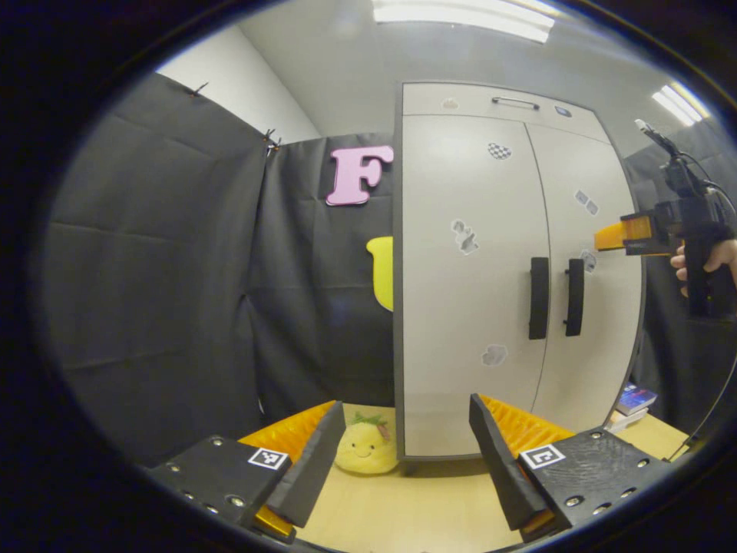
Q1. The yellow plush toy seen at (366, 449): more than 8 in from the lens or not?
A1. yes

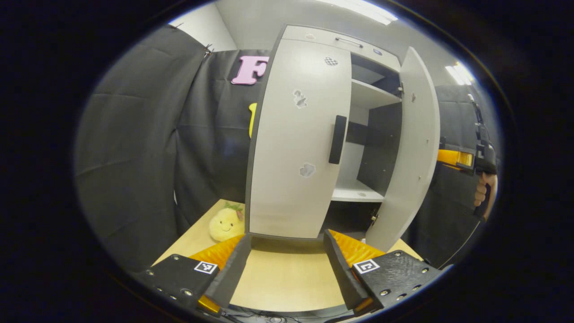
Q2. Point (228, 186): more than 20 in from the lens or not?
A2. yes

